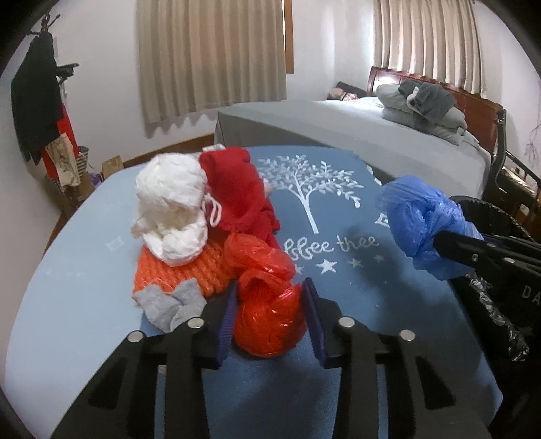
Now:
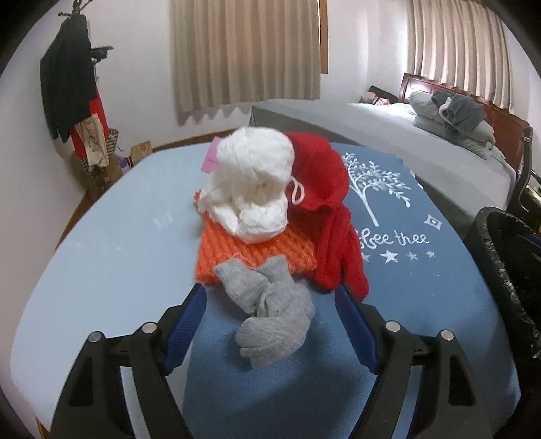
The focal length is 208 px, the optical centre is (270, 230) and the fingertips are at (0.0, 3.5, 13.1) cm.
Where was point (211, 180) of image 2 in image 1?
[138, 209]
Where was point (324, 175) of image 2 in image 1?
[238, 193]
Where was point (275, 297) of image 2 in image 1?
[180, 321]
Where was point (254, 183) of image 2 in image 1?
[169, 211]
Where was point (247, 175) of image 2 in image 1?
[158, 205]
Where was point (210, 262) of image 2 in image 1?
[141, 286]
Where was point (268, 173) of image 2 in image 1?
[176, 201]
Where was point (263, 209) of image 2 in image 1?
[179, 234]
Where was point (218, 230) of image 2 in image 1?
[150, 255]
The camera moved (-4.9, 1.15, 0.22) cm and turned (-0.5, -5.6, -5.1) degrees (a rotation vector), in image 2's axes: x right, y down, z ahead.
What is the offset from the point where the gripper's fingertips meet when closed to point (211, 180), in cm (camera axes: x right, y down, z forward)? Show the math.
Same point in image 1: (138, 209)
Lens distortion: too large to triangulate
Depth ≈ 16.2 cm
Right of the camera ≈ -4.9 cm
Down from the camera ≈ -4.1 cm
From the fingertips = (right, down, depth) - fingertips = (-4.9, -4.1, 16.2) - (0.0, 3.5, 13.1) = (-4.9, -7.6, 3.1) cm
Between the fingers? no
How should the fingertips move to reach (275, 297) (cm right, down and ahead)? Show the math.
Same point in image 1: (180, 321)
Lens distortion: too large to triangulate
Depth ≈ 10.9 cm
Right of the camera = (x - centre x) * depth / focal length = (275 - 270) * 10.9 / 208 = 0.3 cm
Down from the camera = (y - centre y) * depth / focal length = (297 - 230) * 10.9 / 208 = 3.5 cm
From the fingertips = (right, down, depth) - fingertips = (0.3, 3.5, 10.9) - (0.0, 3.5, 13.1) = (0.3, 0.0, -2.2) cm
Between the fingers? yes
